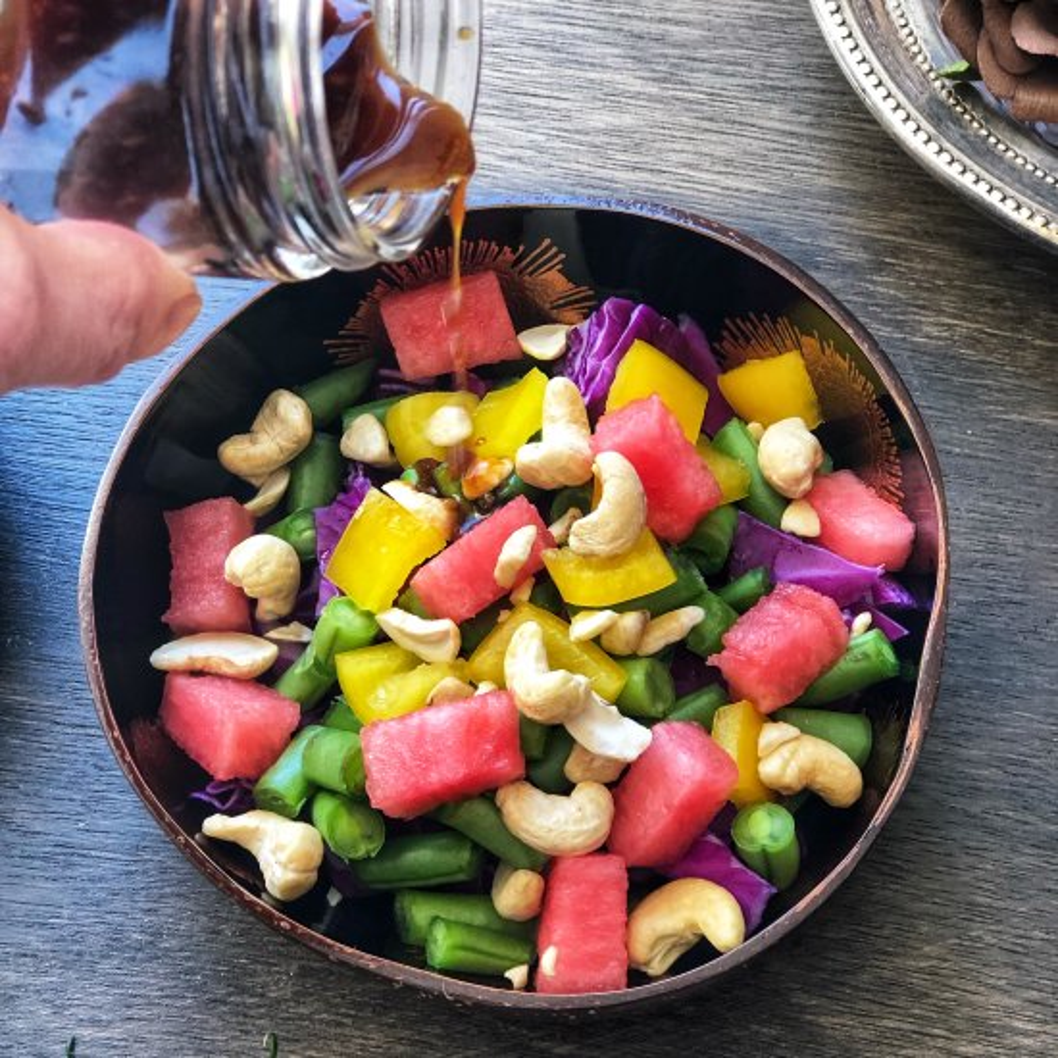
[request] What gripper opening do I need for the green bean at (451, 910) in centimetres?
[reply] 1.0 centimeters
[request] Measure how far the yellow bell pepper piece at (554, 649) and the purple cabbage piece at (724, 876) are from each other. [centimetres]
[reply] 4.7 centimeters
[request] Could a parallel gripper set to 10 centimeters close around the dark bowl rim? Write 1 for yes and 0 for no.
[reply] 0
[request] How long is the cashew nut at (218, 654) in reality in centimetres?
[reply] 2.2 centimeters
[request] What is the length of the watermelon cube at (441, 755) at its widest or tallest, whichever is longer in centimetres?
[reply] 2.5 centimeters
